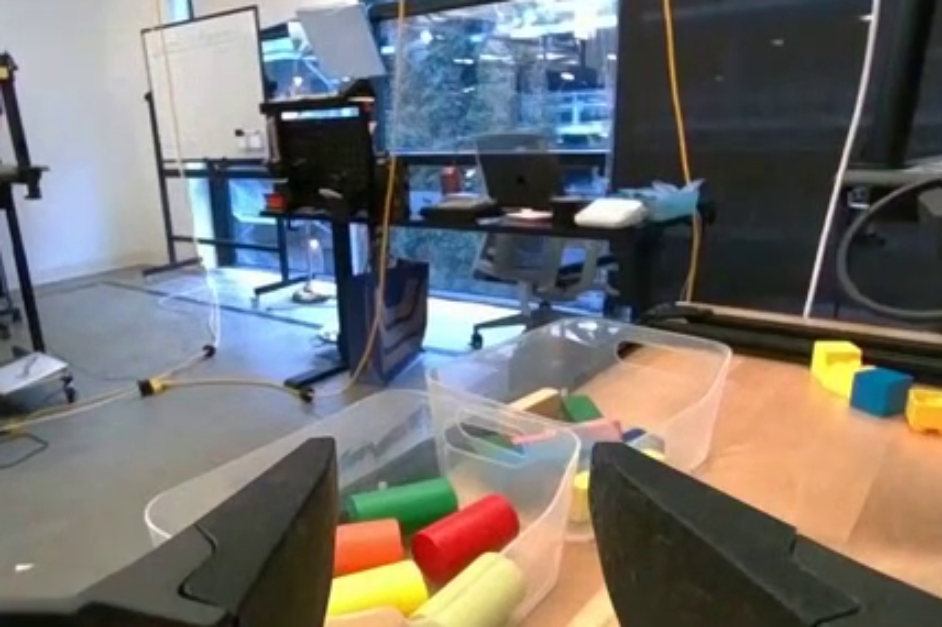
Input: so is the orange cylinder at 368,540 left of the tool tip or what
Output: Yes
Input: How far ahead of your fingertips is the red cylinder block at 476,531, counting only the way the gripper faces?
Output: Still 9.2 inches.
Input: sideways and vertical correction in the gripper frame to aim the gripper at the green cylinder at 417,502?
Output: Go 0.3 inches to the right and 6.5 inches down.
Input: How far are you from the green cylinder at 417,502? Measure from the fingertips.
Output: About 12.2 inches from the green cylinder at 417,502.
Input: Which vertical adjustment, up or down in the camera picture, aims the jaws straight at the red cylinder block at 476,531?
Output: Looks like down.
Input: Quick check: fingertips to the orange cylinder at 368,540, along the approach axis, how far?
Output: 8.9 inches.
